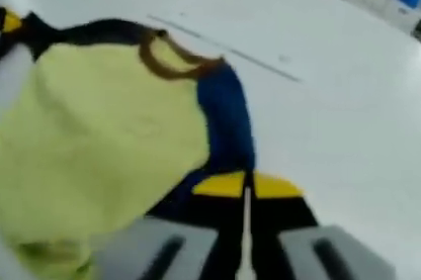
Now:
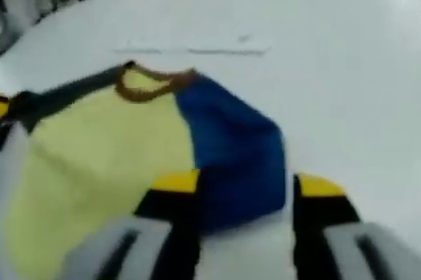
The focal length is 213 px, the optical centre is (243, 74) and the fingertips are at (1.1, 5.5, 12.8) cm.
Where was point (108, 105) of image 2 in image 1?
[128, 66]
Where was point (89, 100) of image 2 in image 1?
[109, 51]
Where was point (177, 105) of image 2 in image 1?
[196, 93]
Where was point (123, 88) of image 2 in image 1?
[148, 55]
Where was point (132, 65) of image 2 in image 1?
[163, 34]
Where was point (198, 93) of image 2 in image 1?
[220, 87]
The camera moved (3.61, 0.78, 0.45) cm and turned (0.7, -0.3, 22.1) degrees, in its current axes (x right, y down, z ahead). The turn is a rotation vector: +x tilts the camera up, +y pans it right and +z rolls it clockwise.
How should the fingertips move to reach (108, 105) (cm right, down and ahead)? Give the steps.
Same point in image 1: (128, 66)
Lens distortion: too large to triangulate
Depth by eye ≈ 23.6 cm
Right of the camera ≈ -17.6 cm
Down from the camera ≈ 4.0 cm
Offset = (right, down, depth) - fingertips = (-17.6, 4.0, 23.6) - (1.1, 5.5, 12.8) = (-18.7, -1.5, 10.8) cm
Between the fingers? no
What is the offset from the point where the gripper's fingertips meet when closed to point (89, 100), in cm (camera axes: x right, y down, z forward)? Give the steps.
Same point in image 1: (109, 51)
Lens distortion: too large to triangulate
Depth by eye ≈ 24.9 cm
Right of the camera ≈ -22.4 cm
Down from the camera ≈ 3.7 cm
Offset = (right, down, depth) - fingertips = (-22.4, 3.7, 24.9) - (1.1, 5.5, 12.8) = (-23.5, -1.8, 12.1) cm
Between the fingers? no
